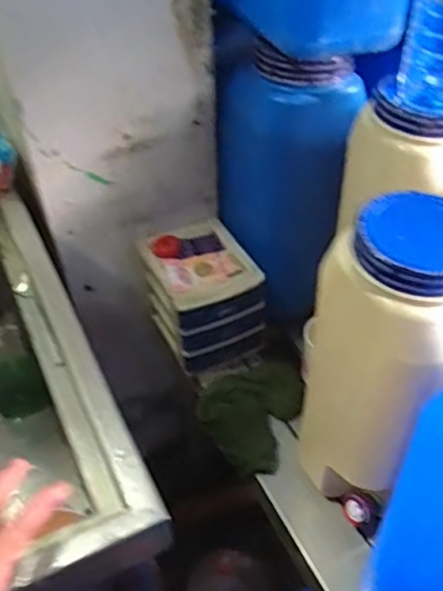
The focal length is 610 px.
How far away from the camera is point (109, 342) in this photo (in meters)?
1.05

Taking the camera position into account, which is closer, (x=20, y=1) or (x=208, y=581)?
(x=20, y=1)

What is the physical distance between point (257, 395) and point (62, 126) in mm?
441

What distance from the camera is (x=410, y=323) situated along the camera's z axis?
19.62 inches

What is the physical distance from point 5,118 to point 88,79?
0.744 feet

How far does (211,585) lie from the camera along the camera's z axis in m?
1.10

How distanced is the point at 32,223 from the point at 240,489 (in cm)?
70.4

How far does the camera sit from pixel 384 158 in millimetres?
704

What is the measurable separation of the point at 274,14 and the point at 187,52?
127 mm

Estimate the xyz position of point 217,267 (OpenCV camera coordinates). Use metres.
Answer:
(-0.003, -0.040, 0.906)

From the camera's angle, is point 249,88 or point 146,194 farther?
point 146,194

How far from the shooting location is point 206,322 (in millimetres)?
883

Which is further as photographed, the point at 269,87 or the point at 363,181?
the point at 269,87

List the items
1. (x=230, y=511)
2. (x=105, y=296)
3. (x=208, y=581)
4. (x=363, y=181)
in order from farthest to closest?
1. (x=230, y=511)
2. (x=208, y=581)
3. (x=105, y=296)
4. (x=363, y=181)

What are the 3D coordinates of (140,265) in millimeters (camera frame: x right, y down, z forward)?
(-124, -45, 980)

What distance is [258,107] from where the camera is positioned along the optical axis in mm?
836

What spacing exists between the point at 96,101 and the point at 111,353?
435 mm

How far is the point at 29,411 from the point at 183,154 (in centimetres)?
56.8

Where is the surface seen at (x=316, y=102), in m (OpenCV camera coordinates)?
(0.124, -0.249, 0.793)

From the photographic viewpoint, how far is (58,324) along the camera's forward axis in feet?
2.33

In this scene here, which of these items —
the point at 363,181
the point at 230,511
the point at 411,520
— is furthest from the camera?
the point at 230,511

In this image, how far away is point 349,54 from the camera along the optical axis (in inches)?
29.42

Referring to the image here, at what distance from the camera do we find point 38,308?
2.441ft
